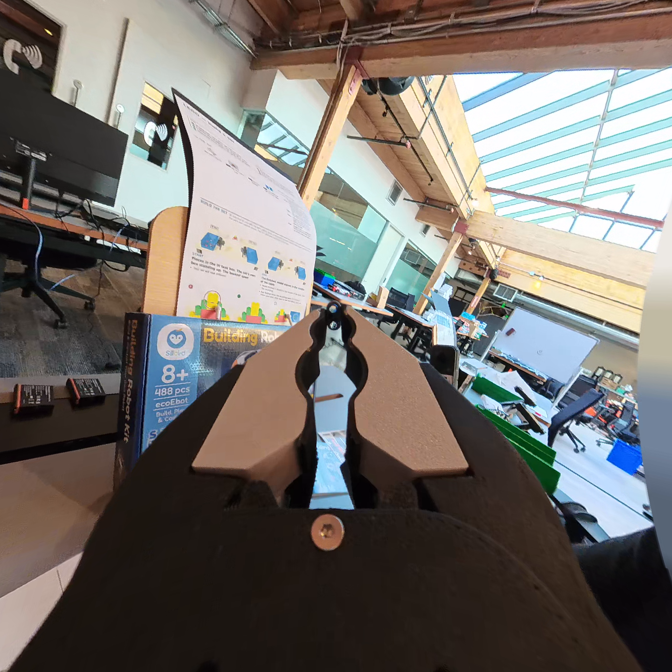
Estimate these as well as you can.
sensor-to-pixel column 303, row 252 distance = 2.0 feet
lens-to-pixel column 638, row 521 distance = 9.4 feet
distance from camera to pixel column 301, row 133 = 13.7 feet
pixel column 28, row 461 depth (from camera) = 1.1 feet
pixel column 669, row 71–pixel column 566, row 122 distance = 3.9 feet
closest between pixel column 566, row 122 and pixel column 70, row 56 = Pixel column 70, row 56
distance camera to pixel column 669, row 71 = 11.2 feet
